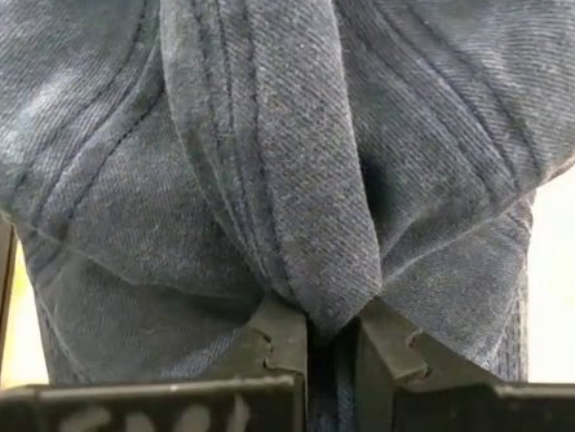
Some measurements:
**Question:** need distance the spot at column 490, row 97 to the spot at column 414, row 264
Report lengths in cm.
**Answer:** 4.3

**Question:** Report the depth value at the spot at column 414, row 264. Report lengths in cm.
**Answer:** 10.6

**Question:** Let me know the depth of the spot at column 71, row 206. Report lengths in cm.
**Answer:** 9.9

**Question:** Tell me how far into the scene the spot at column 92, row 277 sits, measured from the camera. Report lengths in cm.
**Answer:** 11.1

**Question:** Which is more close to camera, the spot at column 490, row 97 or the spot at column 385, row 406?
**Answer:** spot at column 385, row 406

